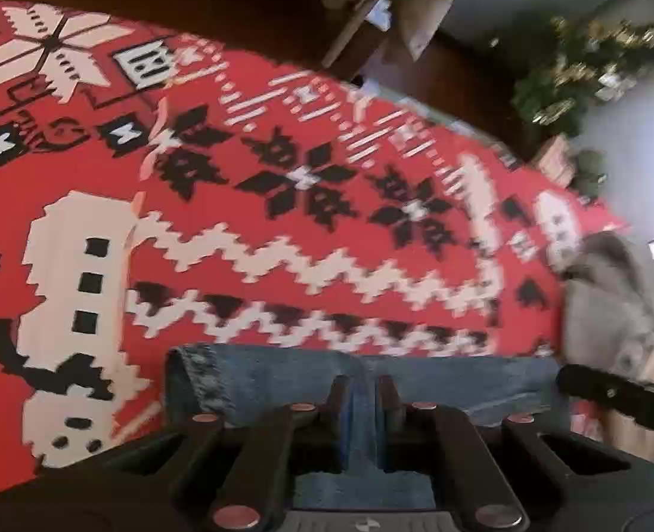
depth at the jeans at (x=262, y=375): 17.5 centimeters
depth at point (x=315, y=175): 26.0 centimeters
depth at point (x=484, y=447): 7.6 centimeters
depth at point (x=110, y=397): 16.5 centimeters
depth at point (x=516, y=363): 25.1 centimeters
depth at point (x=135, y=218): 19.8 centimeters
